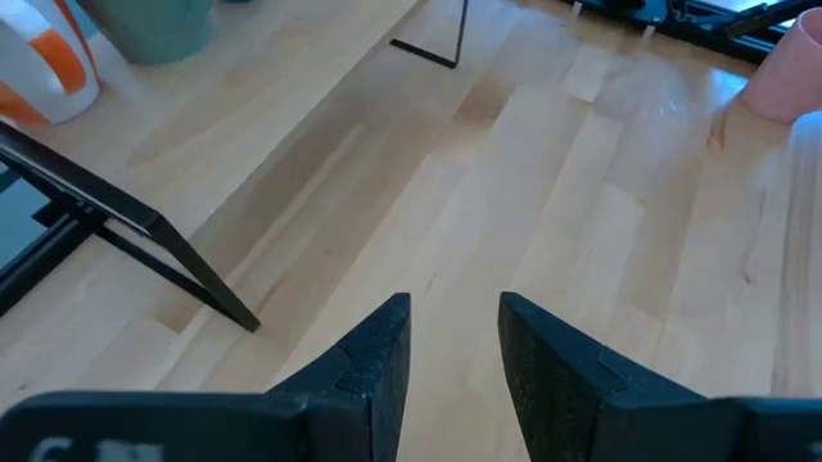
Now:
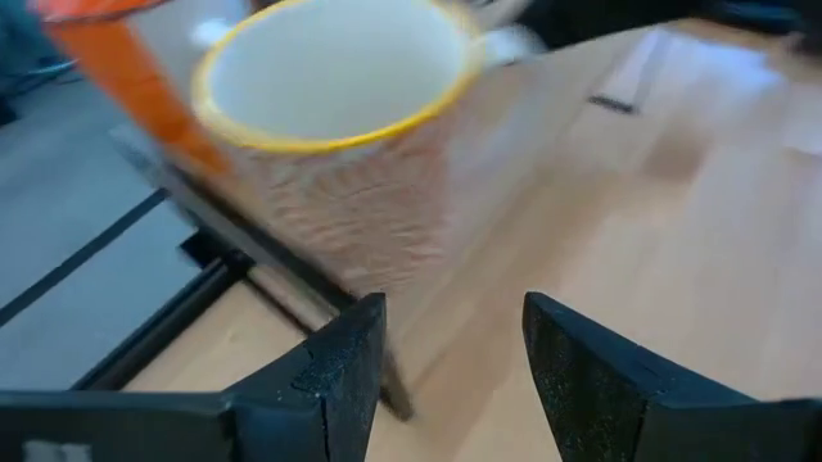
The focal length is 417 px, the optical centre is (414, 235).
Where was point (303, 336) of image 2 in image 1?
[159, 276]
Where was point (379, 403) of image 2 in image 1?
[229, 321]
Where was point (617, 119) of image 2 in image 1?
[440, 73]
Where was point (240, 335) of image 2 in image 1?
[97, 281]
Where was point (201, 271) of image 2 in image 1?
[47, 229]
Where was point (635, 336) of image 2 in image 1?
[438, 248]
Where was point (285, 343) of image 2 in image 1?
[142, 283]
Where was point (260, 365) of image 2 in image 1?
[118, 304]
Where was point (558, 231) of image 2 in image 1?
[384, 171]
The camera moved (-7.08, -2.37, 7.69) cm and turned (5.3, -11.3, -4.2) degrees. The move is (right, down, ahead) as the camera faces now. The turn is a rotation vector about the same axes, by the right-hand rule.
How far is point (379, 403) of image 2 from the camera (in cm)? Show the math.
Match in image 1: (229, 321)
Lens distortion: small
Without the rotation = (229, 321) rotated by (-5.3, 11.3, 4.2) degrees = (311, 345)
Parallax in x = 311 - 379 = -68 px
Pixels from centre = 311 - 414 = -103 px
Depth = (focal length * move right - pixels from centre * move ahead) / parallax = (417 * (-7.08) - (-103) * 7.69) / (-68) = (-2952.36 - (-792.07)) / (-68) = -2160.29 / (-68) = 31.8 cm
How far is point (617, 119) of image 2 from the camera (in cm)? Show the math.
Match in image 1: (440, 73)
Lens distortion: small
Without the rotation = (440, 73) rotated by (-5.3, 11.3, 4.2) degrees = (533, 117)
Parallax in x = 533 - 617 = -84 px
Pixels from centre = 533 - 414 = 119 px
Depth = (focal length * move right - pixels from centre * move ahead) / parallax = (417 * (-7.08) - 119 * 7.69) / (-84) = (-2952.36 - 915.11) / (-84) = -3867.47 / (-84) = 46.0 cm
